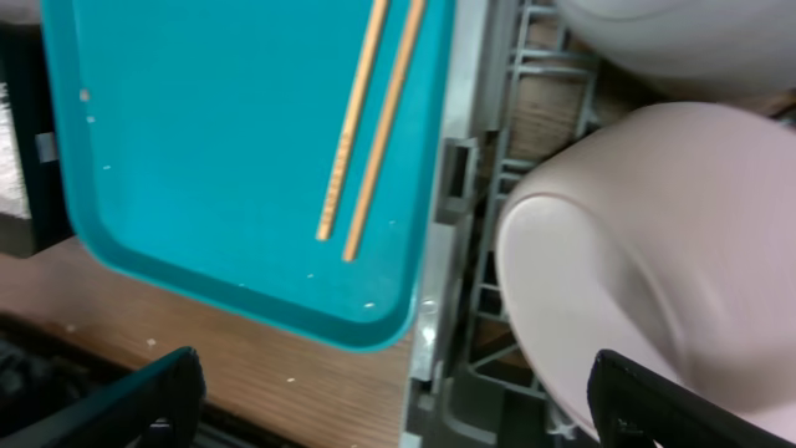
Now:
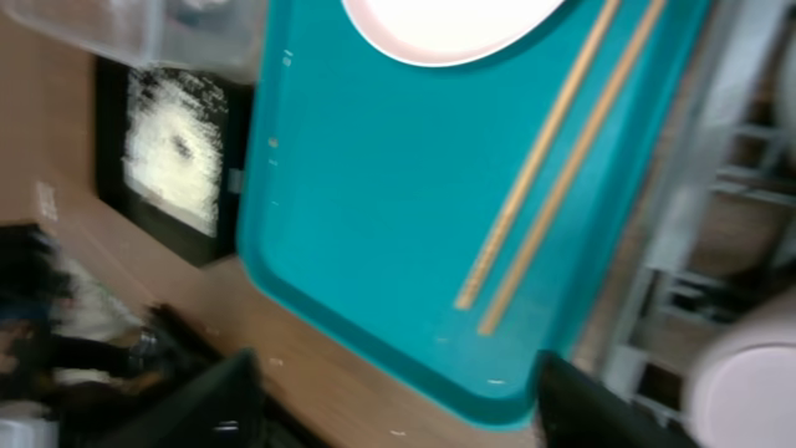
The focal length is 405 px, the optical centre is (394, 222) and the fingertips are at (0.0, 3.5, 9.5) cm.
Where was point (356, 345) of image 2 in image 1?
[227, 302]
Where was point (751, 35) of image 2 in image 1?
out of view
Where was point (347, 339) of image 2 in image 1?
[217, 298]
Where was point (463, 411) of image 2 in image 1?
[345, 340]
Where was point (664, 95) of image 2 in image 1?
out of view
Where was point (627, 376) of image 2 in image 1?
[446, 254]
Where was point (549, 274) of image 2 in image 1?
[397, 188]
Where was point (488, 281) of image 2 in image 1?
[342, 206]
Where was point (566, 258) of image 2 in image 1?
[409, 167]
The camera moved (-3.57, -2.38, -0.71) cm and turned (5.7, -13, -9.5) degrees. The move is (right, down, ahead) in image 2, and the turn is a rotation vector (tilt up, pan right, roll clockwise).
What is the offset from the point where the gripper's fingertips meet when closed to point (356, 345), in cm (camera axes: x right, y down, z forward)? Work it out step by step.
Match in image 1: (227, 302)
Lens distortion: small
With the camera's turn undone = (227, 302) rotated by (-5.7, 13, 9.5) degrees = (311, 318)
Parallax in x = 311 − 356 = -45 px
Pixels from centre = 311 − 394 = -83 px
Depth = (focal length × move right − pixels from centre × move ahead) / parallax = (405 × (-3.57) − (-83) × (-0.71)) / (-45) = (-1445.85 − 58.93) / (-45) = -1504.78 / (-45) = 33.4 cm
Right of the camera = (x − centre x) × depth / focal length = (356 − 394) × 33.4 / 405 = -3.1 cm
Down from the camera = (y − centre y) × depth / focal length = (345 − 222) × 33.4 / 405 = 10.1 cm
Offset = (right, down, depth) − fingertips = (-3.1, 10.1, 33.4) − (0.0, 3.5, 9.5) = (-3.1, 6.6, 23.9) cm
If I closed now, would that point be between the fingertips? no
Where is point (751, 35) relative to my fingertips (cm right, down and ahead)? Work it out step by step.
Match in image 1: out of view, so can't triangulate
Estimated depth ≈ 14.1 cm
Right of the camera ≈ 12.6 cm
Down from the camera ≈ -6.6 cm
Offset = (right, down, depth) − fingertips = (12.6, -6.6, 14.1) − (0.0, 3.5, 9.5) = (12.6, -10.1, 4.6) cm
If I closed now, would that point be between the fingertips? no
